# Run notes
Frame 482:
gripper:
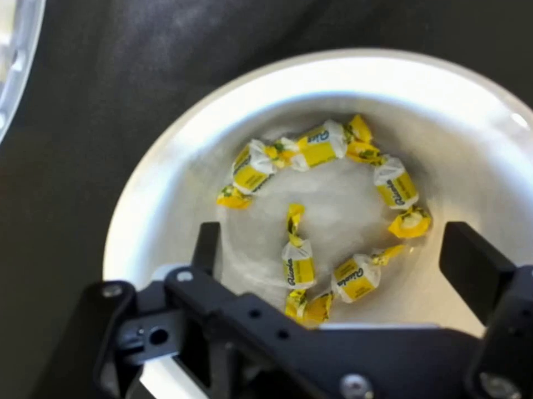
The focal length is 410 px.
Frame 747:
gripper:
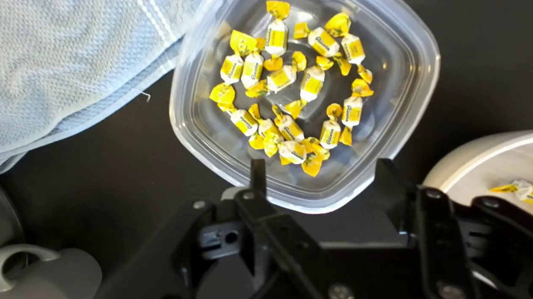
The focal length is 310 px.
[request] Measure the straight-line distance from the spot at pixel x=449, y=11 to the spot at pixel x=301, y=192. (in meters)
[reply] Approx. 0.182 meters
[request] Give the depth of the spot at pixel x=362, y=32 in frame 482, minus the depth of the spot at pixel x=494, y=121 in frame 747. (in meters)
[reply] -0.080 meters
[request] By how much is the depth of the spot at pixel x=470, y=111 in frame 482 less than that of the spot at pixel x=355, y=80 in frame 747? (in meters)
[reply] 0.125 meters
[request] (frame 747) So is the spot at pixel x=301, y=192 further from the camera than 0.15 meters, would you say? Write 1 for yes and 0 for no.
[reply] 1
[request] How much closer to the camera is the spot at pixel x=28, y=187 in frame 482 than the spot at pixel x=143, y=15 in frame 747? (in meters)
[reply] 0.051 meters
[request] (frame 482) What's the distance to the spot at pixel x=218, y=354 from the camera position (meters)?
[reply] Approx. 0.096 meters
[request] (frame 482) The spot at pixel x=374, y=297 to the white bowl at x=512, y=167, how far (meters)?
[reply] Approx. 0.093 meters
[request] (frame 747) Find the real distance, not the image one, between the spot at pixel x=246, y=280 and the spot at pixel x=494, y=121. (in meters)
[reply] Approx. 0.287 meters
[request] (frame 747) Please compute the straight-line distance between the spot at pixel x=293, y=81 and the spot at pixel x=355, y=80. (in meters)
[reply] Approx. 0.051 meters
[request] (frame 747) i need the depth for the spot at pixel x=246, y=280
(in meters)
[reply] Approx. 0.350 meters
